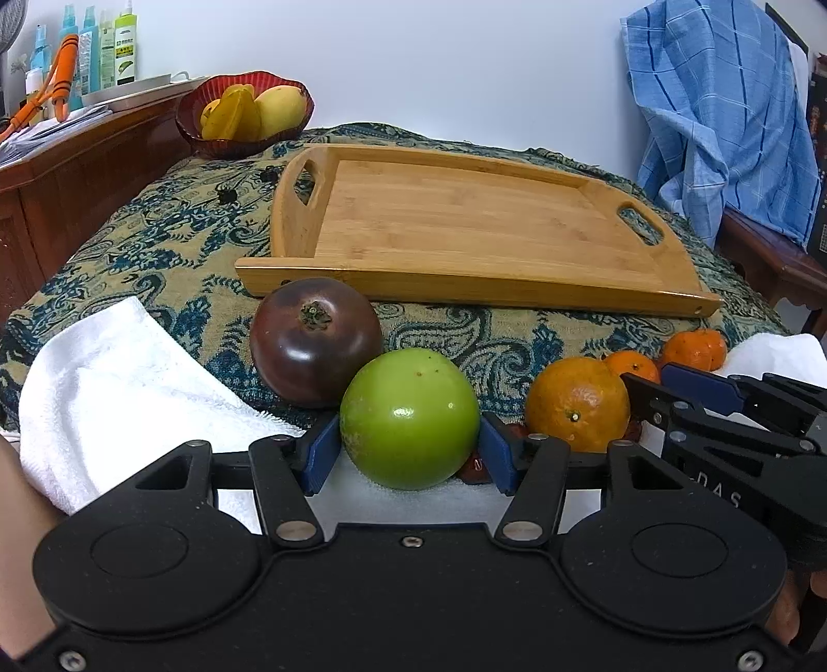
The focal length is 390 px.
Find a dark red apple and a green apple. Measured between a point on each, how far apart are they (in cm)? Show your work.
Dark red apple: at (314, 332), depth ≈ 16.8 cm
Green apple: at (409, 414), depth ≈ 12.9 cm
Offset in the image plane ≈ 5.0 cm
Depth offset = 16.8 - 12.9 = 3.9 cm
Distance = sqrt(offset in the image plane^2 + depth offset^2) = sqrt(5.0^2 + 3.9^2) = 6.3 cm
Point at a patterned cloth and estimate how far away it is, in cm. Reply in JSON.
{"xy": [170, 248], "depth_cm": 26.7}
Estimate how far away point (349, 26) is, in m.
0.577
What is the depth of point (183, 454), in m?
0.083
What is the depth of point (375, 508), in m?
0.146
